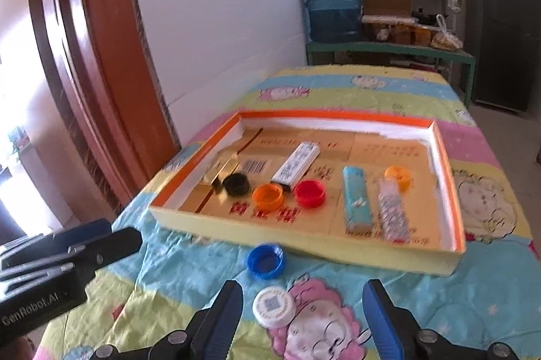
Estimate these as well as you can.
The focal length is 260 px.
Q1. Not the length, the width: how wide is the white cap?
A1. 3.1 cm.

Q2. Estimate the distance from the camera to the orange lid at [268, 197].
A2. 27.7 cm.

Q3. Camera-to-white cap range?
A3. 18.2 cm.

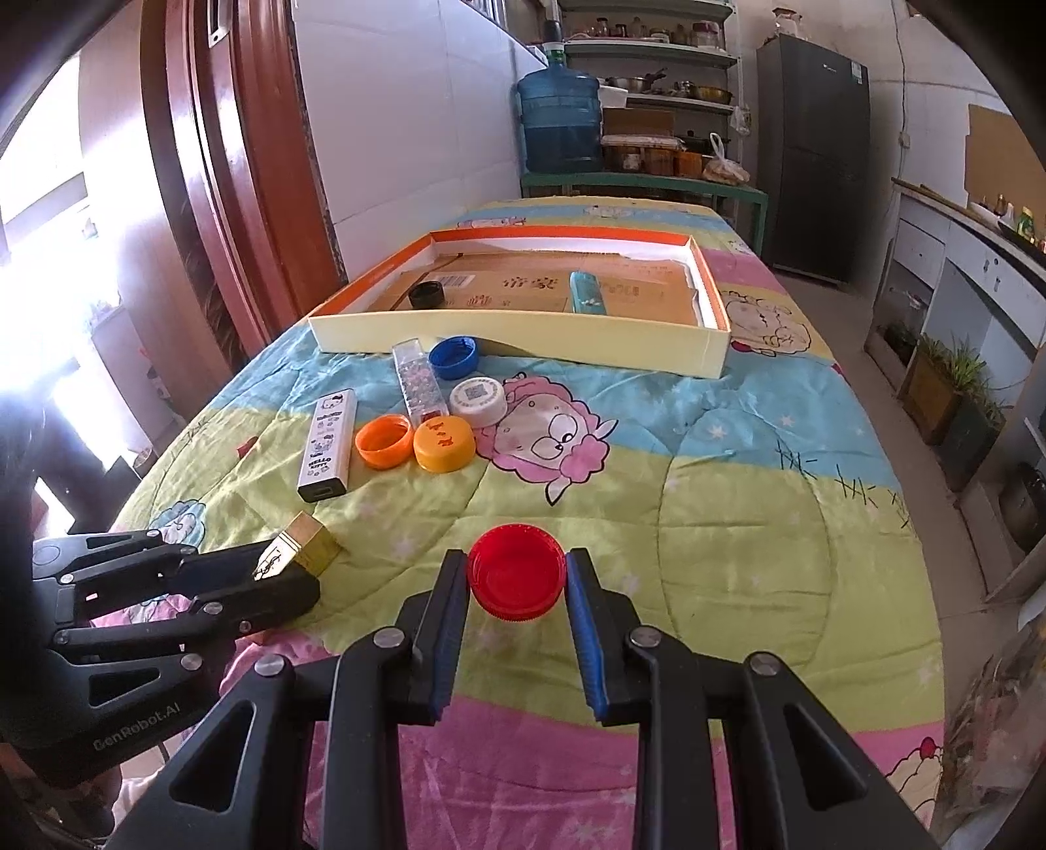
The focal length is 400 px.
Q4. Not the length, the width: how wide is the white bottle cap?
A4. 3.0 cm.

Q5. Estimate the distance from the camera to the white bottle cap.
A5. 20.6 cm.

